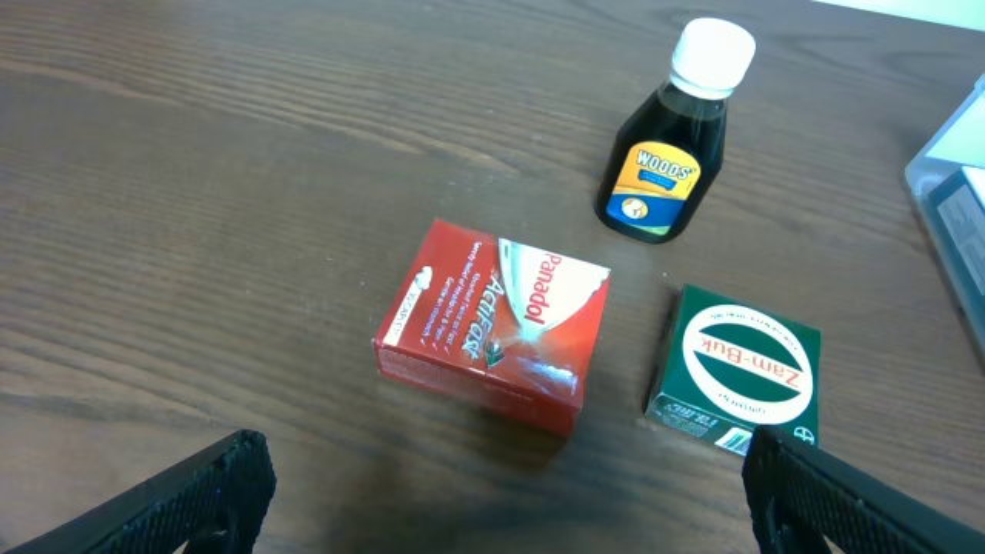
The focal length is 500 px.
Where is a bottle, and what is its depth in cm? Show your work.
Location: (665, 160)
Endpoints: (640, 109), (722, 150)
Size in the image = sqrt((722 - 640)^2 + (150 - 109)^2) = 92 px
Real size ≈ 4.3 cm
Distance from the camera = focal length * real size / size in the image = 500 * 4.3 / 92 = 23.4 cm
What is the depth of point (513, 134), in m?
0.330
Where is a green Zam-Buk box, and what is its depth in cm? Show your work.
Location: (736, 382)
Endpoints: (664, 351), (818, 406)
Size in the image = sqrt((818 - 664)^2 + (406 - 351)^2) = 164 px
Real size ≈ 6.5 cm
Distance from the camera = focal length * real size / size in the image = 500 * 6.5 / 164 = 19.8 cm
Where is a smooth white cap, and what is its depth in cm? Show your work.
Location: (716, 45)
Endpoints: (677, 44), (743, 72)
Size in the image = sqrt((743 - 677)^2 + (72 - 44)^2) = 72 px
Real size ≈ 3.0 cm
Distance from the camera = focal length * real size / size in the image = 500 * 3.0 / 72 = 20.8 cm
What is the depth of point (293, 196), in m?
0.280
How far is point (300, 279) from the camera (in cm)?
24.8
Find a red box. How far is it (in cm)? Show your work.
Location: (487, 333)
Endpoints: (400, 290), (590, 353)
Size in the image = sqrt((590 - 400)^2 + (353 - 290)^2) = 200 px
Real size ≈ 8.3 cm
Distance from the camera = focal length * real size / size in the image = 500 * 8.3 / 200 = 20.8 cm
